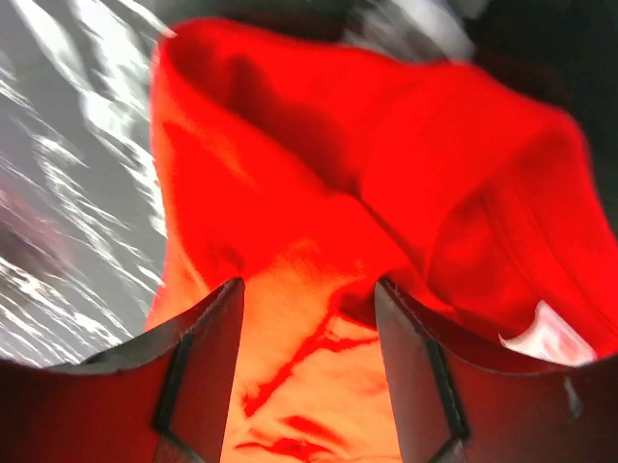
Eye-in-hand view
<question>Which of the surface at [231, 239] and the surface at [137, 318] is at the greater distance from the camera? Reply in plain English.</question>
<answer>Between the surface at [231, 239] and the surface at [137, 318], the greater distance from the camera belongs to the surface at [137, 318].</answer>
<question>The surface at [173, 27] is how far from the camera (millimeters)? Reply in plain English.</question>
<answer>The distance from the camera to the surface at [173, 27] is 111 millimetres.</answer>
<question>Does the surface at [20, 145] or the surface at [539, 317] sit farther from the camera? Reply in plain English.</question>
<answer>Measured from the camera, the farther of the surface at [20, 145] and the surface at [539, 317] is the surface at [20, 145].</answer>
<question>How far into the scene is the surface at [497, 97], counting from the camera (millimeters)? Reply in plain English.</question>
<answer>From where the picture was taken, the surface at [497, 97] is about 90 millimetres away.</answer>
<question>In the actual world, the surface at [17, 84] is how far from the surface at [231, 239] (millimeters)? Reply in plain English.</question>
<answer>The distance of the surface at [17, 84] from the surface at [231, 239] is about 109 millimetres.</answer>
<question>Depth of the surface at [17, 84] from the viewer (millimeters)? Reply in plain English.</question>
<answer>From the viewpoint of this photo, the surface at [17, 84] is 151 millimetres away.</answer>
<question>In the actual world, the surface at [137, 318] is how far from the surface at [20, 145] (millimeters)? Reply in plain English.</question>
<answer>The estimated distance from the surface at [20, 145] to the surface at [137, 318] is 133 millimetres.</answer>
